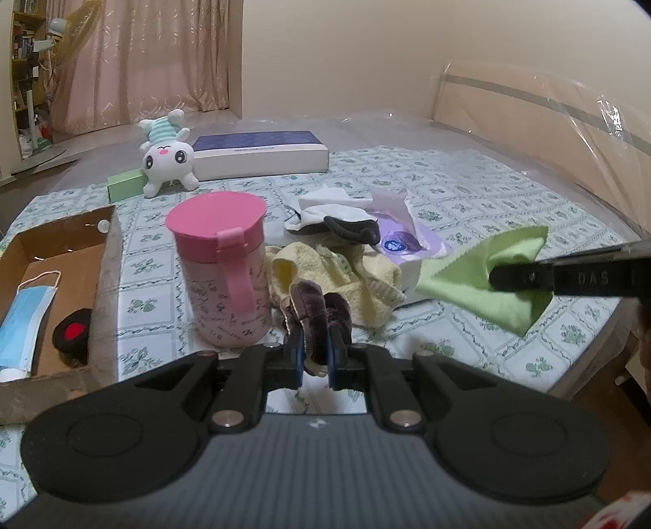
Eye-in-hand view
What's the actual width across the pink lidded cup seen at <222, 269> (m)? In reality, the pink lidded cup seen at <222, 269> is 0.081 m wide.
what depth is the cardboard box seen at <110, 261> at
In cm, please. From where the picture was taken, the cardboard box seen at <110, 261> is about 32.8 cm away.
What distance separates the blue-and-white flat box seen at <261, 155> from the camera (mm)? Measured from the camera, the blue-and-white flat box seen at <261, 155> is 679 mm away.
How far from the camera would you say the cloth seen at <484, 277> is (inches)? The camera is separated from the cloth seen at <484, 277> by 8.1 in.
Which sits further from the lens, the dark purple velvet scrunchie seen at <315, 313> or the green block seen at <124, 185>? In this photo, of the green block seen at <124, 185> and the dark purple velvet scrunchie seen at <315, 313>, the more distant one is the green block.
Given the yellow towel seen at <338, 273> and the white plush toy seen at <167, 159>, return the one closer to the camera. Comparing the yellow towel seen at <338, 273> and the white plush toy seen at <167, 159>, the smaller distance from the camera belongs to the yellow towel.
